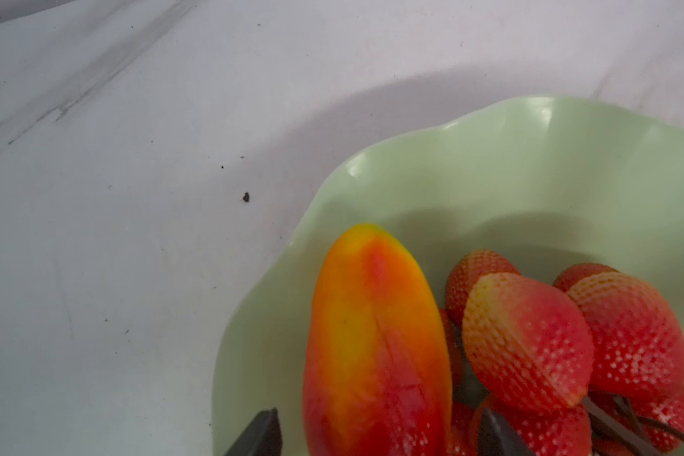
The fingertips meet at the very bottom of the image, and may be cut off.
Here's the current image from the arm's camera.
distance gripper fingertips→the pale green fruit bowl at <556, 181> in m? Leave out the unit.
0.117
gripper to the pale strawberry at <527, 339>: go left or go right?
right
